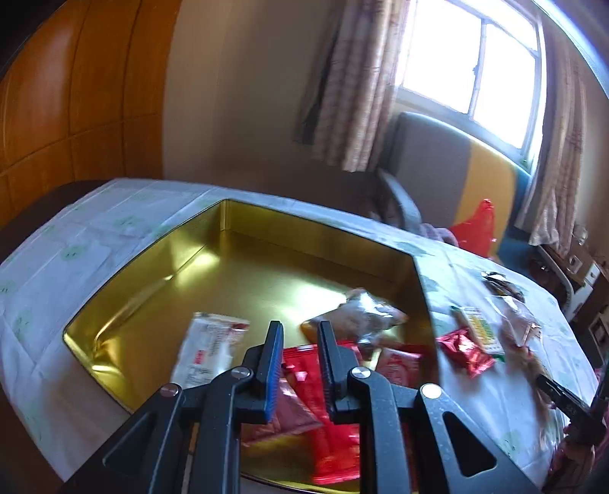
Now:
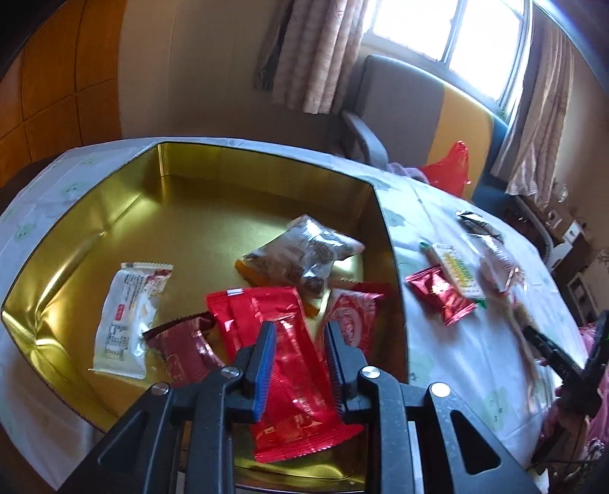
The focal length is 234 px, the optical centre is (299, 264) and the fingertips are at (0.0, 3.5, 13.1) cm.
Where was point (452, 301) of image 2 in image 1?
[476, 357]
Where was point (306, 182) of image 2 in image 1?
[353, 250]
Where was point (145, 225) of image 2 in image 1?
[210, 277]
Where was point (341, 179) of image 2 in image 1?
[384, 249]
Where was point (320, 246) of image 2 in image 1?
[374, 318]
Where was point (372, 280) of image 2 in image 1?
[414, 342]
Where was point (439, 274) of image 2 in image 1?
[466, 334]
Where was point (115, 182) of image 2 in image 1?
[182, 232]
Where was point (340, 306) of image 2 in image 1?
[390, 363]
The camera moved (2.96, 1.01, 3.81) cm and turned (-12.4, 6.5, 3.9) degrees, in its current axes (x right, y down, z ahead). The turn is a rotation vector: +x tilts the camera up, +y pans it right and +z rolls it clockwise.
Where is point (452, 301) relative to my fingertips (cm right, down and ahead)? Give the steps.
Match in image 1: (476, 357)
Lens distortion: too large to triangulate
Depth by eye ≈ 19.5 cm
Right of the camera ≈ 15.2 cm
Down from the camera ≈ 3.6 cm
Offset = (right, down, depth) − fingertips = (15.2, 3.6, 19.5) − (0.0, 3.5, 13.1) = (15.2, 0.1, 6.4) cm
Would the fingertips close on that exact spot? no
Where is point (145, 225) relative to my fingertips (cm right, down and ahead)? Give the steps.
Match in image 1: (210, 277)
Lens distortion: too large to triangulate
Depth by eye ≈ 20.2 cm
Right of the camera ≈ -15.9 cm
Down from the camera ≈ -4.1 cm
Offset = (right, down, depth) − fingertips = (-15.9, -4.1, 20.2) − (0.0, 3.5, 13.1) = (-15.9, -7.6, 7.1) cm
Would the fingertips close on that exact spot? no
